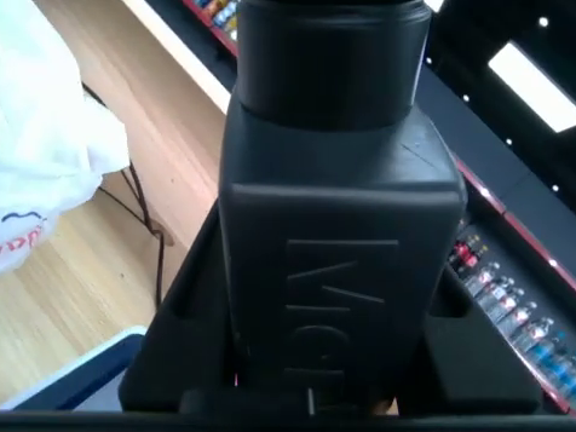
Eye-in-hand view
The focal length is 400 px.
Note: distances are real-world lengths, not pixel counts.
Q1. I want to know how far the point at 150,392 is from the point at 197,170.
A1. 47.0 cm

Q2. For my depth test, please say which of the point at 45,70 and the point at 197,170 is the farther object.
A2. the point at 197,170

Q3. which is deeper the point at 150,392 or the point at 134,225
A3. the point at 134,225

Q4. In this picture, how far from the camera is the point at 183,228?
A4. 51.5 cm

